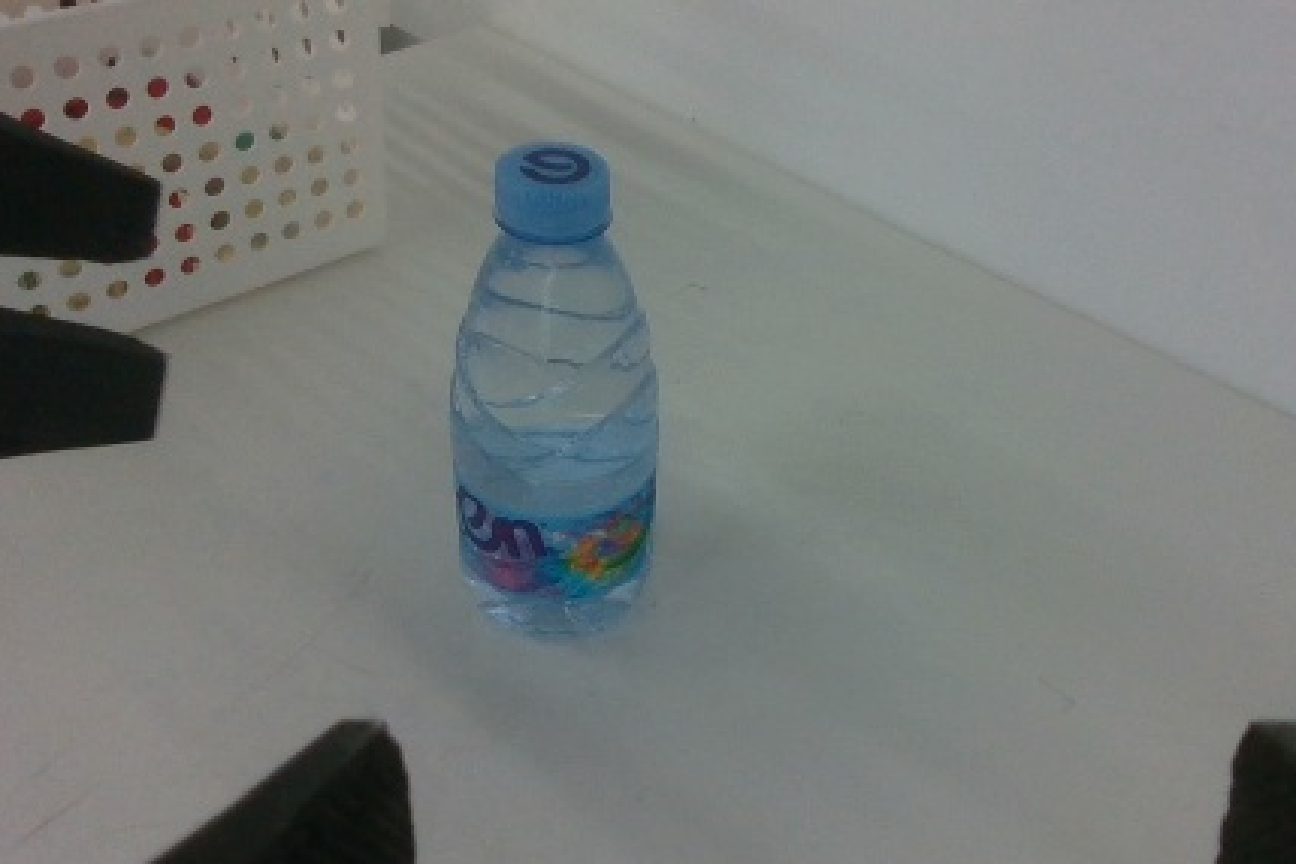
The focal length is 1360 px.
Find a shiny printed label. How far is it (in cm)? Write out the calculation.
Pixel: (548, 557)
Opposite edges: (464, 545), (649, 539)
Apparent size = √((649 − 464)² + (545 − 539)²) = 185 px
Physical size ≈ 5.9 cm
Distance = focal length × physical size ÷ apparent size = 1360 × 5.9 ÷ 185 = 43.4 cm
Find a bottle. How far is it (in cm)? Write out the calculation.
Pixel: (554, 382)
Opposite edges: (451, 388), (654, 388)
Apparent size = 654 − 451 = 203 px
Physical size ≈ 6.1 cm
Distance = focal length × physical size ÷ apparent size = 1360 × 6.1 ÷ 203 = 40.9 cm
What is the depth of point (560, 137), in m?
0.760
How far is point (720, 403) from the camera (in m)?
0.575
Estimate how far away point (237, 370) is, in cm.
56.1
